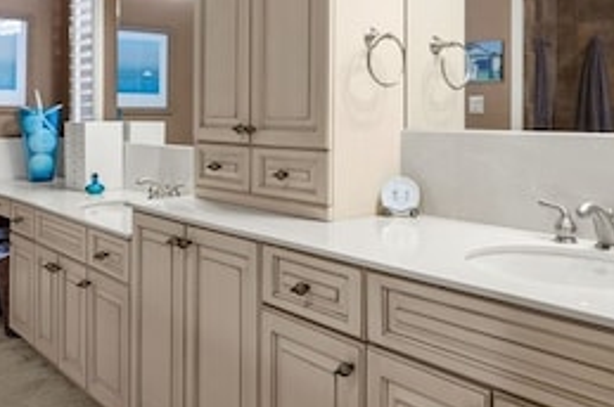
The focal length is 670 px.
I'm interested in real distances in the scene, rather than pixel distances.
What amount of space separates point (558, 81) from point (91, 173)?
2619 millimetres

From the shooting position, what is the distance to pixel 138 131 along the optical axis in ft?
12.0

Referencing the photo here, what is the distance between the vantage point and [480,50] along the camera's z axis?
6.63 feet

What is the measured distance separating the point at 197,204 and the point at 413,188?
777 millimetres

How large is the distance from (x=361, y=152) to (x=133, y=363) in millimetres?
1073

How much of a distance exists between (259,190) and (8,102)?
2.68 meters

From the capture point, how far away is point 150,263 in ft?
7.36

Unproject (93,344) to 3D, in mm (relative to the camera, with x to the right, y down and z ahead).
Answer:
(-798, 515, 2697)

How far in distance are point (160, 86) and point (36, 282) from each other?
1.09 metres

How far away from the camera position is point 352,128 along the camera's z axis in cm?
203

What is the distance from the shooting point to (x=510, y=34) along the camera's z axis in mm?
1929

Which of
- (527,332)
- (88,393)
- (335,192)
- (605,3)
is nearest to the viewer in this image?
(527,332)

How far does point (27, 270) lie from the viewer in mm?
3343

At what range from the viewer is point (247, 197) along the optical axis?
7.61 ft

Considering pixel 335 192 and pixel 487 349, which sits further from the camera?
pixel 335 192

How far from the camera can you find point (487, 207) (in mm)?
1931

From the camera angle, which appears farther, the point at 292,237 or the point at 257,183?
the point at 257,183

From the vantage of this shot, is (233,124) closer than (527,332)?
No

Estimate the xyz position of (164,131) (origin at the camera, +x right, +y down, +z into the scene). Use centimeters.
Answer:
(-72, -39, 348)

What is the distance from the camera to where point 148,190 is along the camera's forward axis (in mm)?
3432

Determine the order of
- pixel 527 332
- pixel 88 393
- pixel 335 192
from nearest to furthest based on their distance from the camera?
1. pixel 527 332
2. pixel 335 192
3. pixel 88 393

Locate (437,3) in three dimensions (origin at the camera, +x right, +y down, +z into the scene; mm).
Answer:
(429, -659, 2114)

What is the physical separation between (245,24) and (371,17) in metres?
0.45
